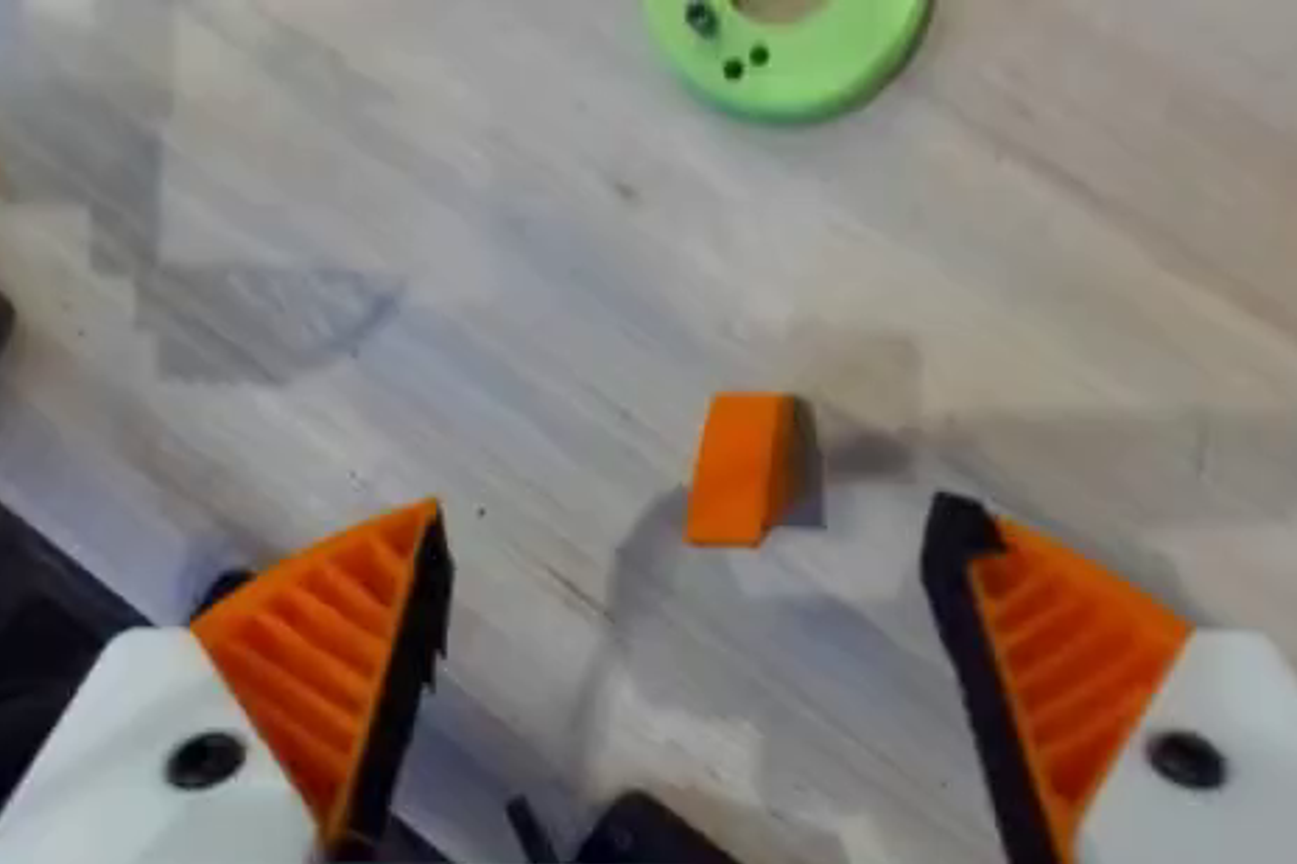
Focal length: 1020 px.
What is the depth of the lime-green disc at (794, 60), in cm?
30.8
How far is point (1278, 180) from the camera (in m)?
0.302
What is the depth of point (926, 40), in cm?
31.9
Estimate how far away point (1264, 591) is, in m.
0.313
